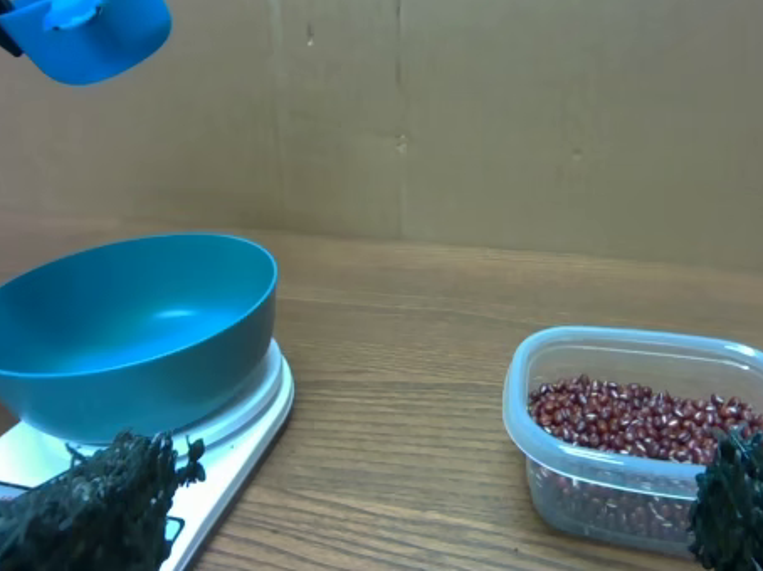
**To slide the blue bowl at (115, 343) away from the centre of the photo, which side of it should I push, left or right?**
right

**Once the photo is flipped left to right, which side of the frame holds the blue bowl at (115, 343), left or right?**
right

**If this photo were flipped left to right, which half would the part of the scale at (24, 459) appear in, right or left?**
right

